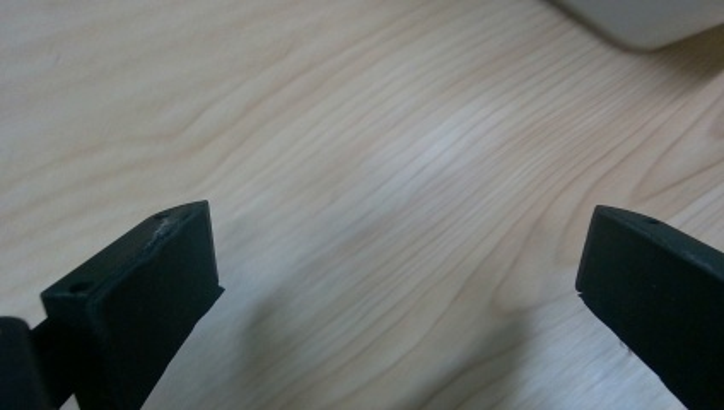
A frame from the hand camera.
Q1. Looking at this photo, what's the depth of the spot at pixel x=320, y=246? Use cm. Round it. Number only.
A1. 12

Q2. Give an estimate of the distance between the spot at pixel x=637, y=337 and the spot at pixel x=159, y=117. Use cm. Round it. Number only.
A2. 16

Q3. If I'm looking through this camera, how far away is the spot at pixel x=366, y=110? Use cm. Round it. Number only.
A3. 15

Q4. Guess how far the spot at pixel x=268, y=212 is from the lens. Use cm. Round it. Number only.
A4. 12

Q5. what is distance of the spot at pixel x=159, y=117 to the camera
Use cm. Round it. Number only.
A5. 14

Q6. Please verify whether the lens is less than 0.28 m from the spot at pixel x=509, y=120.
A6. yes

